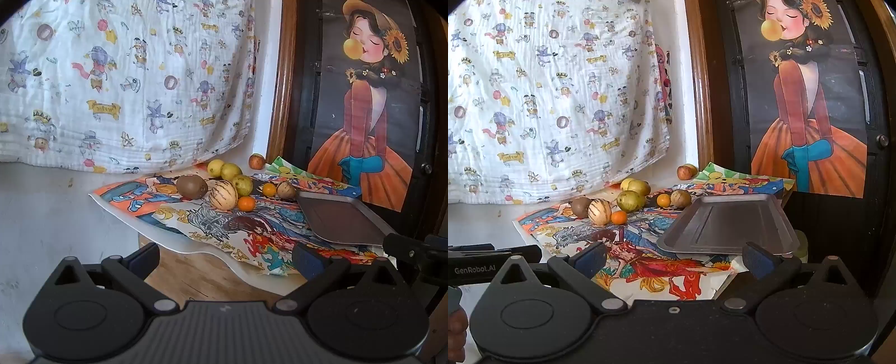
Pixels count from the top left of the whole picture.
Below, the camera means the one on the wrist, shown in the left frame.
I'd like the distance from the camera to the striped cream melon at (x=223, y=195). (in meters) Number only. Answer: 0.359
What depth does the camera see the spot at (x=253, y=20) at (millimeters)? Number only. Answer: 606
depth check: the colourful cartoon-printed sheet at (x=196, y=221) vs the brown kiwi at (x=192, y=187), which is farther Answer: brown kiwi
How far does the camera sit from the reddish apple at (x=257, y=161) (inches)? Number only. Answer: 32.2
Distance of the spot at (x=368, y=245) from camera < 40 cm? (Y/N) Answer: Y
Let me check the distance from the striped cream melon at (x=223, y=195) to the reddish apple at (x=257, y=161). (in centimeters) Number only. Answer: 49.4
